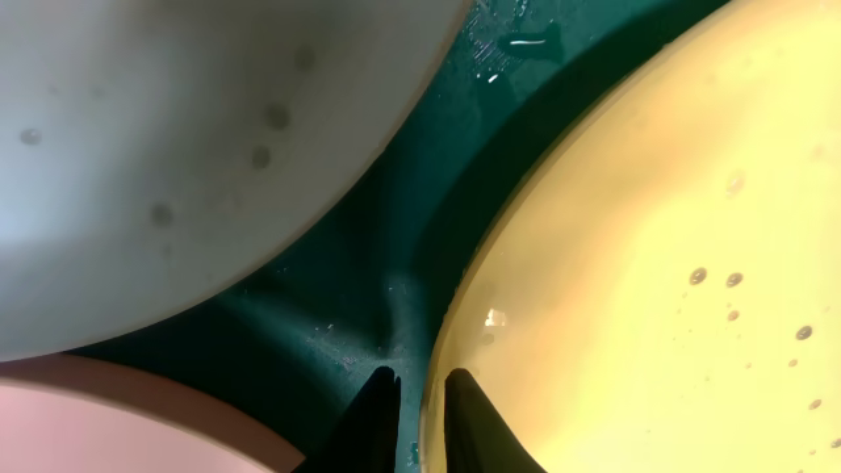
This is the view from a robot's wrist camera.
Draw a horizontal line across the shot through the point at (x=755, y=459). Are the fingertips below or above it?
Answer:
above
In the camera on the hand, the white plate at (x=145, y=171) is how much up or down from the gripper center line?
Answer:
up 0.049 meters
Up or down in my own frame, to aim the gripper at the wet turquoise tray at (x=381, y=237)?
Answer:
up
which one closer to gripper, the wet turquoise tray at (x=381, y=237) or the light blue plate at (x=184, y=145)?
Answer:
the wet turquoise tray
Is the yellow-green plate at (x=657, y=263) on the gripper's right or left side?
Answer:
right
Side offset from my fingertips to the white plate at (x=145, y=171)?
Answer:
left 0.050 meters
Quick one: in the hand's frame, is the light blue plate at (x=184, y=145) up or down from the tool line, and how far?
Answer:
up 0.054 meters
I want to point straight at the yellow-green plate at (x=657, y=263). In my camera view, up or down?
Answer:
up
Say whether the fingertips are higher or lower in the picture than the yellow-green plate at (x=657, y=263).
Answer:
lower
